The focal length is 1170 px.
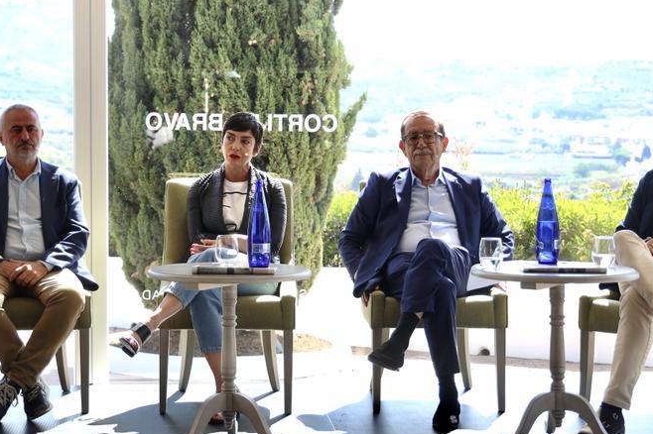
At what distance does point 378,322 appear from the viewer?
5189 mm

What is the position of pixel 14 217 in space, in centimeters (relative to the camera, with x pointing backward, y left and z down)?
(-528, 142, 0)

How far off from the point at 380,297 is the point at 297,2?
1787 millimetres

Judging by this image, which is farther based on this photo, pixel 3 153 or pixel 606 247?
pixel 3 153

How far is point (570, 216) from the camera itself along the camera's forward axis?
6377 mm

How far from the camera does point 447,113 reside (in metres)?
6.28

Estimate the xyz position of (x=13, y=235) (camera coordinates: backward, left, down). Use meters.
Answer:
(-5.28, 1.43, 0.09)

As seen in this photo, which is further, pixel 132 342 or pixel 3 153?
pixel 3 153

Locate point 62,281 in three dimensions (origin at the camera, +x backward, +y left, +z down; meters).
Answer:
(-5.04, 1.15, 0.28)

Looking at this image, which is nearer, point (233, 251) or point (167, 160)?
point (233, 251)

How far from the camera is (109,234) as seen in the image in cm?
608

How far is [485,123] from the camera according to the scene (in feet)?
20.7

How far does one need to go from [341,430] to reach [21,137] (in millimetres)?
1941

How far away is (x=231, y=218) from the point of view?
214 inches

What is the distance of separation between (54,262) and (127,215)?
1.02 meters

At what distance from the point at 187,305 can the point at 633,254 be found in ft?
6.29

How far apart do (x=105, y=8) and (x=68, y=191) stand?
117cm

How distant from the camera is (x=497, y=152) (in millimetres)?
6320

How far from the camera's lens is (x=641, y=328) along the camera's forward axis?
4965 mm

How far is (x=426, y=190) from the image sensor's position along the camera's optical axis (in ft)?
18.0

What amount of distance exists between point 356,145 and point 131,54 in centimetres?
127
